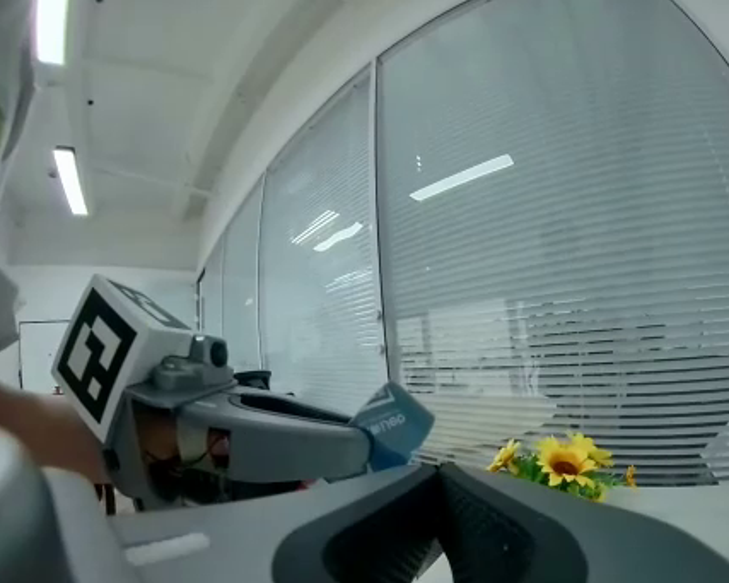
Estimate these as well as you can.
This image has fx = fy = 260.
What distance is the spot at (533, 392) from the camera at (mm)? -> 434 mm
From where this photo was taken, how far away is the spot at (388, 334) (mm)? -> 772 mm
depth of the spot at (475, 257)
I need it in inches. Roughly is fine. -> 23 in
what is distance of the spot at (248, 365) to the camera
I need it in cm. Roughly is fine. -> 181 cm
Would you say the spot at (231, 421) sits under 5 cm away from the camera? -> nope
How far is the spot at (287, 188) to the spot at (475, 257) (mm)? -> 1224 mm
